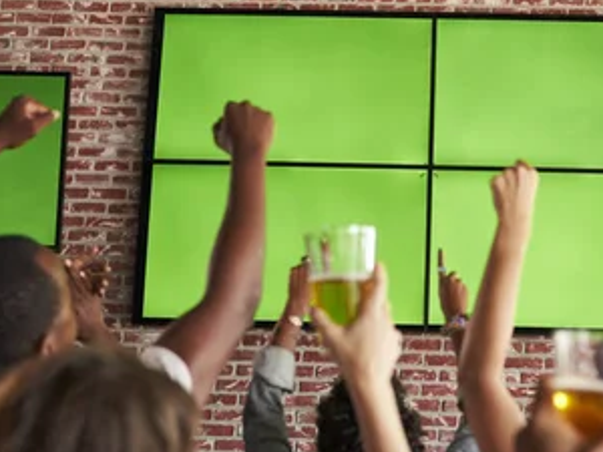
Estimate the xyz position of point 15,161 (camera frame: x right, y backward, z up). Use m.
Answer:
(-1.31, -5.19, 0.29)

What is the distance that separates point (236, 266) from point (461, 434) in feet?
2.90

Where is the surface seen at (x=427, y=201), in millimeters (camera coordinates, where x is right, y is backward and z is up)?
(565, -4842, 109)

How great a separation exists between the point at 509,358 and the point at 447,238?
2.02 ft

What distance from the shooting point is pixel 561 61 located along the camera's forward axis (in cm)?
491

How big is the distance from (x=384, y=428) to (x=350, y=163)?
153 inches

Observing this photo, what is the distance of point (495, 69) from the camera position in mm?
4927

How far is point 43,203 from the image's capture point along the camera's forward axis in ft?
16.9

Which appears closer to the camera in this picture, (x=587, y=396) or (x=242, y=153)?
(x=587, y=396)

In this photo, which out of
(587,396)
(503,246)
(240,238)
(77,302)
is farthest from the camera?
(77,302)

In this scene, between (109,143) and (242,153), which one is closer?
(242,153)

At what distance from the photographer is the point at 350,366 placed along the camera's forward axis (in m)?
1.05

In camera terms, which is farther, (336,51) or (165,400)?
(336,51)

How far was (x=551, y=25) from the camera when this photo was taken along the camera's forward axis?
495 centimetres

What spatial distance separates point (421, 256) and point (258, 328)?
80 centimetres

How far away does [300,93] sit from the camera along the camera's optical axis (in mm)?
5031

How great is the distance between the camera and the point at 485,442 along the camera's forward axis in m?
1.31

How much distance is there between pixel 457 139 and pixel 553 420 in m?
4.09

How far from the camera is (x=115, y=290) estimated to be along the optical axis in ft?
16.7

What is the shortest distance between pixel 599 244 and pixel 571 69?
0.82 metres

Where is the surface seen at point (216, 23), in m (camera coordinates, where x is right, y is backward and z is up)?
(-0.39, -5.17, 0.95)

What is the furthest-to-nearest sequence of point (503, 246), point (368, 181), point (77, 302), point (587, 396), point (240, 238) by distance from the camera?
point (368, 181) > point (77, 302) > point (240, 238) > point (503, 246) > point (587, 396)

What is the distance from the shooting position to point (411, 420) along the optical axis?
2.45m
